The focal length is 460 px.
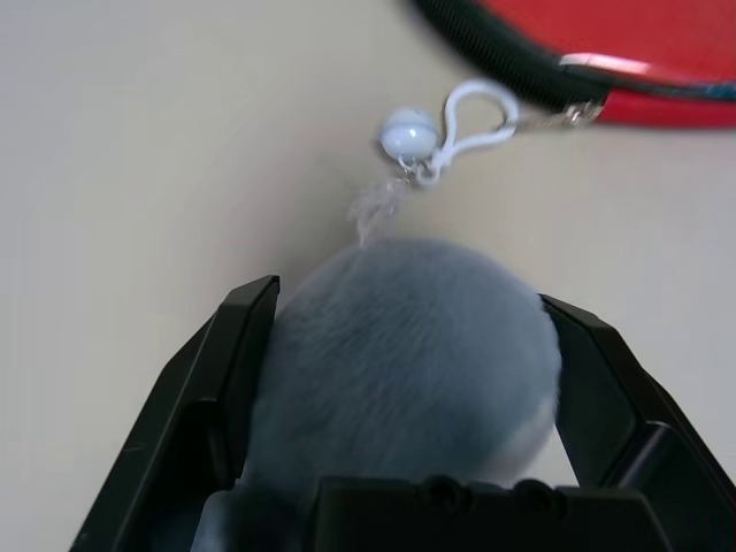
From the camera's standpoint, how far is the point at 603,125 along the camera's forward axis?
0.156 m

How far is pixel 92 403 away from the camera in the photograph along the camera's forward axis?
14.5cm

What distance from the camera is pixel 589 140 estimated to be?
0.508 feet

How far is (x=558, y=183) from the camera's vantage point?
0.501 feet

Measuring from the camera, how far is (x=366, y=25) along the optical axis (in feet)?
0.503

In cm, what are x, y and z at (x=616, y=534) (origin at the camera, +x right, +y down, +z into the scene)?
(3.1, 3.2, 5.7)

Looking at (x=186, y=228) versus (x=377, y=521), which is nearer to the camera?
(x=377, y=521)

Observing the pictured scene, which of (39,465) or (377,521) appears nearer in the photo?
(377,521)

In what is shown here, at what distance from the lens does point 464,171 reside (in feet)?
0.512

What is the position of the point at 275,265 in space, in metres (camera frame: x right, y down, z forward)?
(-0.030, -0.005, 0.147)

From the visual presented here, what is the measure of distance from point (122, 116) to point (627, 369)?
0.164m

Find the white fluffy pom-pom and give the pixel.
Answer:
(407, 357)

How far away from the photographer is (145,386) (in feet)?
0.475

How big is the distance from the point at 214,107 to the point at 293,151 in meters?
0.030

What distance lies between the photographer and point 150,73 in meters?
0.153

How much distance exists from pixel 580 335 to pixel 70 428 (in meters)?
0.153

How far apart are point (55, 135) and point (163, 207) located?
0.154ft
